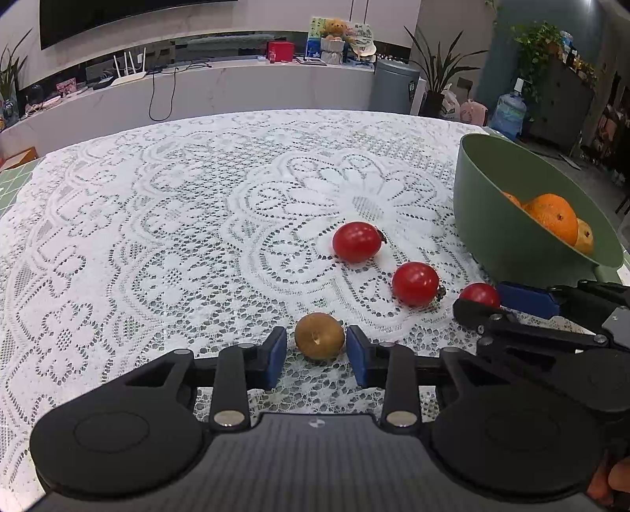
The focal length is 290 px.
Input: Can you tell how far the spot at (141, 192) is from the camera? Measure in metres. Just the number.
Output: 0.260
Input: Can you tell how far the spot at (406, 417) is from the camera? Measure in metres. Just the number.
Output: 0.061
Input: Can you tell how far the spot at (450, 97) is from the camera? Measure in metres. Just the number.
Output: 1.757
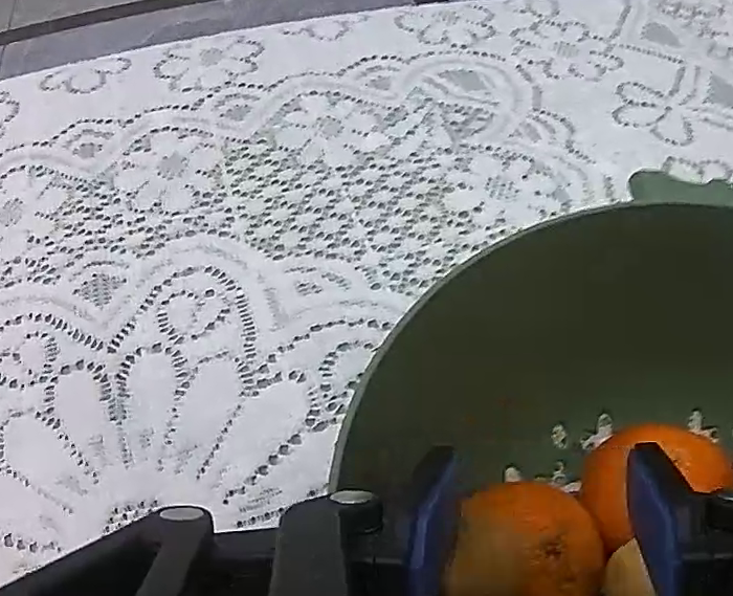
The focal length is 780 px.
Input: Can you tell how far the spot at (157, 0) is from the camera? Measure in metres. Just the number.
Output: 1.347
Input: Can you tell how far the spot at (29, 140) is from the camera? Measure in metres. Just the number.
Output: 0.364
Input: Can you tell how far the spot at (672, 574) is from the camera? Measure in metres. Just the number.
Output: 0.098
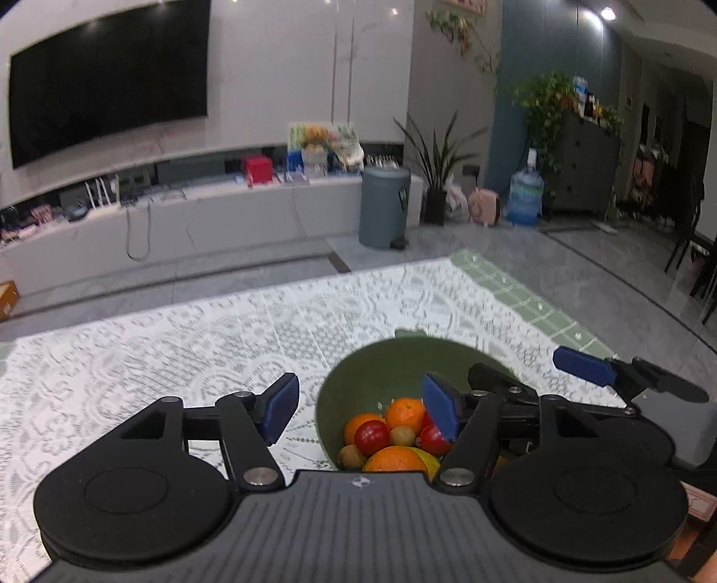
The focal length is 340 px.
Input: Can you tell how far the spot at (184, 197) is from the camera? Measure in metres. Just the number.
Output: 1.439
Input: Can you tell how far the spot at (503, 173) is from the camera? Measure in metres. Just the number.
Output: 2.403
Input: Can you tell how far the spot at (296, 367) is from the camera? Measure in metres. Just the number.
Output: 0.412
